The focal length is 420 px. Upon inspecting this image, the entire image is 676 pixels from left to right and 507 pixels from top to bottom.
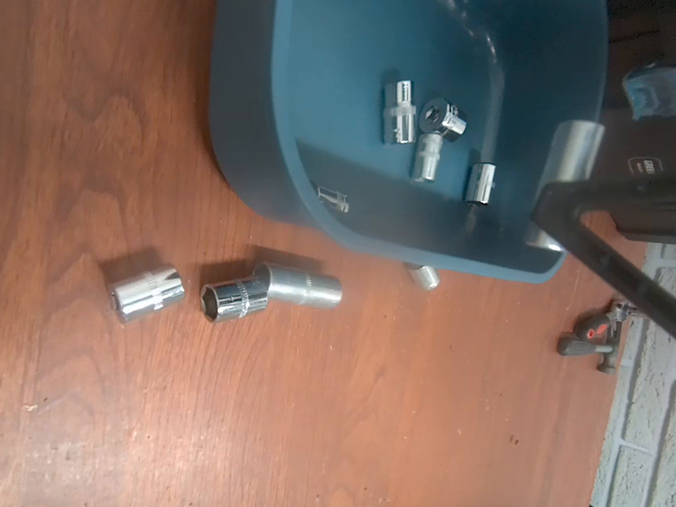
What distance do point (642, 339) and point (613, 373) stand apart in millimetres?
135

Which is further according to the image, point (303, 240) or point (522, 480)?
point (522, 480)

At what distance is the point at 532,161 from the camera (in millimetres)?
309

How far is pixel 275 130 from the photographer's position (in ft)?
0.411

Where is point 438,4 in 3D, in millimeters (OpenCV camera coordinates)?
(57, -138, 274)

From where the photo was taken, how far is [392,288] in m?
0.276

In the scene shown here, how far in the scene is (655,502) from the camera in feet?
2.167

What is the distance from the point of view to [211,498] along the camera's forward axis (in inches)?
7.68

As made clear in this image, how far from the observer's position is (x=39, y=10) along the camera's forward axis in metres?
0.134

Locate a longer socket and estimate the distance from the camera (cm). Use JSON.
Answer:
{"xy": [306, 288], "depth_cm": 20.3}

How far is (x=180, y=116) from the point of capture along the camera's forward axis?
170 mm

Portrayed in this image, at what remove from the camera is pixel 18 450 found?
0.135 meters

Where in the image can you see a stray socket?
(422, 275)

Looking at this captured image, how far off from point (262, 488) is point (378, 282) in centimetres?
13.1

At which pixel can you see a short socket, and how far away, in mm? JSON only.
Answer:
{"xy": [145, 293], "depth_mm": 149}

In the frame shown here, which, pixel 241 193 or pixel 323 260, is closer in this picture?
pixel 241 193

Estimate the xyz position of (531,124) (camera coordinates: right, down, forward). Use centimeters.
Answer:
(12.8, -8.0, 31.3)

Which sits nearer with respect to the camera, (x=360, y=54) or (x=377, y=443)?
(x=360, y=54)

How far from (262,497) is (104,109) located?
0.193m

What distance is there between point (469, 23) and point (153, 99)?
0.222 meters
